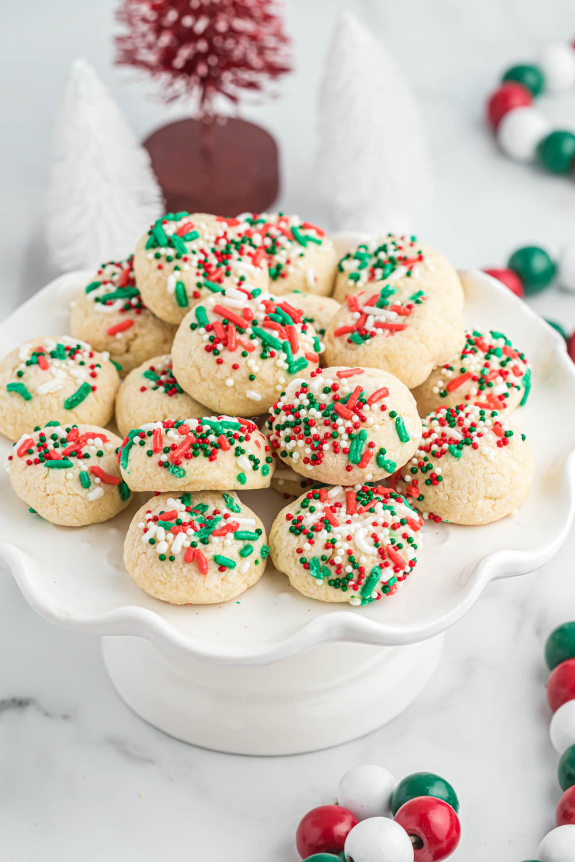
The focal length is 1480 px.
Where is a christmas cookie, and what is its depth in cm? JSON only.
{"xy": [196, 456], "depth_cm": 41.8}
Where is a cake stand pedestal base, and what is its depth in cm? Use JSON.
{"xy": [270, 695], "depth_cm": 47.3}
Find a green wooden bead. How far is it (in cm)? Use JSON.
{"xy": [423, 789], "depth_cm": 44.8}
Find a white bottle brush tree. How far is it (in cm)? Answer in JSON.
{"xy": [370, 136], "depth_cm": 63.2}
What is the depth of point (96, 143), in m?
0.606
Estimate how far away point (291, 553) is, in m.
0.420
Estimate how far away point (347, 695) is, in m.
0.481
